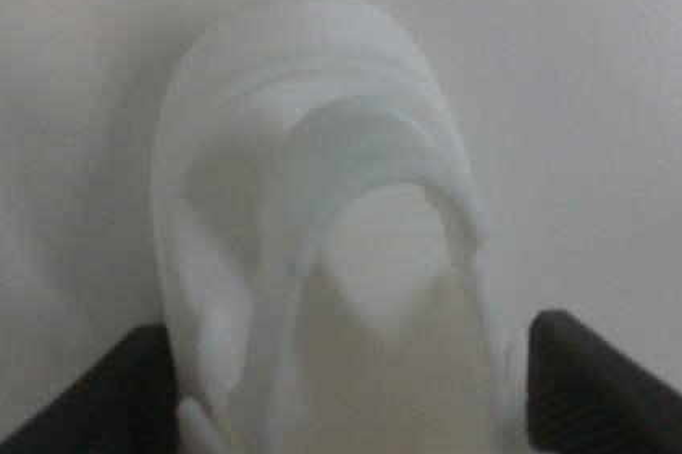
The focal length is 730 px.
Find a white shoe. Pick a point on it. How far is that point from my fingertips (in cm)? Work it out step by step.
Where the fingertips would meet: pixel (358, 383), depth: about 11.9 cm
White shoe: pixel (322, 218), depth: about 11.6 cm
Ahead = object depth - fingertip depth = 11.6 - 11.9 = -0.3 cm
Right of the fingertips: about -0.6 cm
Down from the fingertips: about -2.7 cm
Total distance = sqrt(ahead^2 + right^2 + down^2) = sqrt((-0.3)^2 + (-0.6)^2 + (-2.7)^2) = 2.8 cm
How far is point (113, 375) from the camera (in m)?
0.099
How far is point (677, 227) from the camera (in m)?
0.135
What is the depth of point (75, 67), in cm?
10.9
